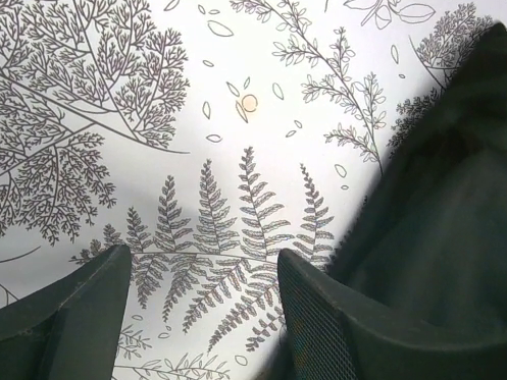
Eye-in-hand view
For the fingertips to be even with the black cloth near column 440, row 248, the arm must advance 40mm.
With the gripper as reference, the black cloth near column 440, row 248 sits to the right.
